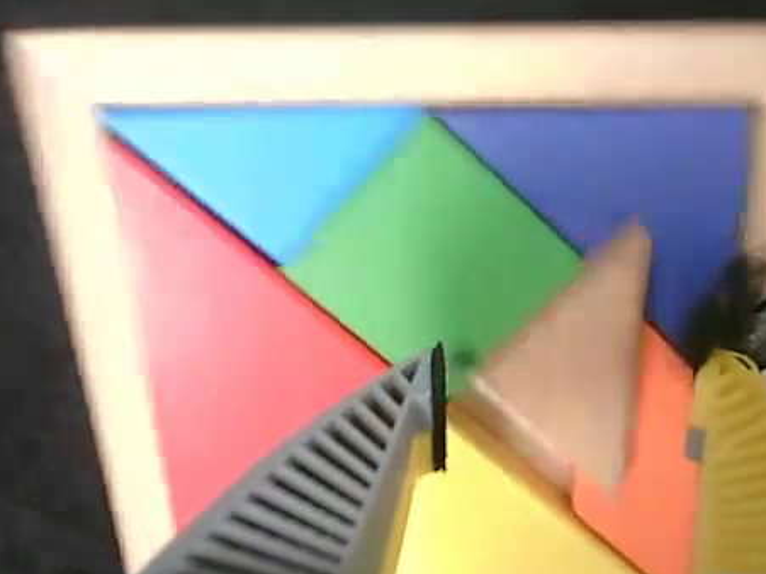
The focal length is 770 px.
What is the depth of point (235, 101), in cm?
11.5
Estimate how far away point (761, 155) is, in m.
0.123
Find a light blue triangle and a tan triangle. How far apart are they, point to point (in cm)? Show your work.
Light blue triangle: pixel (274, 168), depth ~ 11.8 cm
Tan triangle: pixel (554, 393), depth ~ 13.6 cm
Difference across the image ~ 5.8 cm
Depth difference = 13.6 - 11.8 = 1.8 cm
Straight-line distance = sqrt(difference across the image**2 + depth difference**2) = sqrt(5.8**2 + 1.8**2) = 6.1 cm
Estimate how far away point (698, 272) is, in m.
0.131
